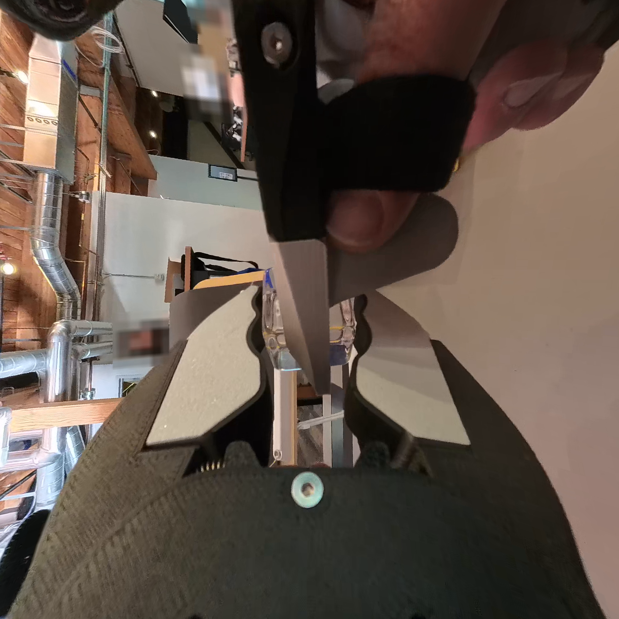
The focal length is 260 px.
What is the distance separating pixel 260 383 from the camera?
0.075 meters

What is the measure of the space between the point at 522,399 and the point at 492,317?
75 millimetres

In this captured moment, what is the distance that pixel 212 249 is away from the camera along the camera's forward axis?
4540 millimetres

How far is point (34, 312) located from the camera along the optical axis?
3.233 meters

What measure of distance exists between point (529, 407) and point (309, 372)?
227 millimetres

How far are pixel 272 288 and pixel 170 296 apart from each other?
197.2 cm

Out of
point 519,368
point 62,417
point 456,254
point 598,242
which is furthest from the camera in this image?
point 62,417

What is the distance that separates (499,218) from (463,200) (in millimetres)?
52

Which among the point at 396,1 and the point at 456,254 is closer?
the point at 396,1

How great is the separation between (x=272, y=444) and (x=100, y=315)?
185.83 inches

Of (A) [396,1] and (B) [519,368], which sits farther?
(B) [519,368]

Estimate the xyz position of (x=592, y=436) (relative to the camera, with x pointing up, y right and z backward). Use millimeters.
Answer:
(-88, 196, -179)

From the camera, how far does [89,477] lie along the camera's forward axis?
5.4cm

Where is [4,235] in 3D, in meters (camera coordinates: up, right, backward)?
(0.849, -3.519, -2.995)

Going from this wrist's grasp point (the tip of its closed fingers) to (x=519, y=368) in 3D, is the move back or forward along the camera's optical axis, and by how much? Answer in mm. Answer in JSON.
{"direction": "forward", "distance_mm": 82}

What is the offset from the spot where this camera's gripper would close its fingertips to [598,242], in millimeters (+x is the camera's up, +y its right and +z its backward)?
(35, 197, -34)

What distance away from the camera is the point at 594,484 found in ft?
0.584

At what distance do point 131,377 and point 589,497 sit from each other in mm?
4410

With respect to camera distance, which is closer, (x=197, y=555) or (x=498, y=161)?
(x=197, y=555)

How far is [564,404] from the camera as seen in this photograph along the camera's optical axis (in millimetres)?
194

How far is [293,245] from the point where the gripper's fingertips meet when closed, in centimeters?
7.4

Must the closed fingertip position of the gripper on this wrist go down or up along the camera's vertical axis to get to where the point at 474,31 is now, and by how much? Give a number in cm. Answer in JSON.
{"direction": "up", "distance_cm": 4.6}

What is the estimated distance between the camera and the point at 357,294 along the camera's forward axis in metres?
0.086

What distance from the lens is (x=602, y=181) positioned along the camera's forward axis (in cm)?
17.6

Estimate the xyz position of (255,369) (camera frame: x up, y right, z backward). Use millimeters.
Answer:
(-18, -16, -79)

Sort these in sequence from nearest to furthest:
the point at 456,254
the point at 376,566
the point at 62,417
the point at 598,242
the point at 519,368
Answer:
the point at 376,566 < the point at 598,242 < the point at 519,368 < the point at 456,254 < the point at 62,417

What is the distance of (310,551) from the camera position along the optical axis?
0.042m
